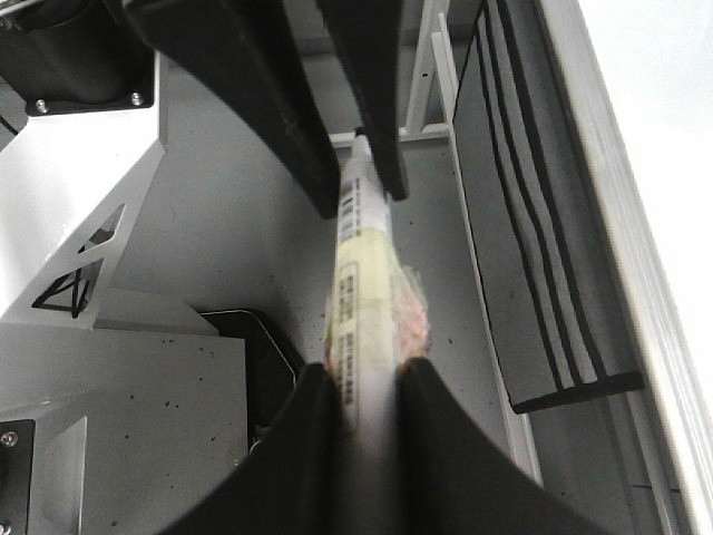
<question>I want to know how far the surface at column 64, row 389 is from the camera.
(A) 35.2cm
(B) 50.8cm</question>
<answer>B</answer>
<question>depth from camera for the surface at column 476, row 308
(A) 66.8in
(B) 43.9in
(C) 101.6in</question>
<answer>B</answer>
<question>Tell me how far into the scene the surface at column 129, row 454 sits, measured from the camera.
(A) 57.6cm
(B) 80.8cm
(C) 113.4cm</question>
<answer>A</answer>
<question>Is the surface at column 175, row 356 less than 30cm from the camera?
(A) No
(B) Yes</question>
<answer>A</answer>
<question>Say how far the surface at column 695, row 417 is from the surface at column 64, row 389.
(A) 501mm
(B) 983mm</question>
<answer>A</answer>
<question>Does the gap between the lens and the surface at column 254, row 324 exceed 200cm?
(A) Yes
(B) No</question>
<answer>B</answer>
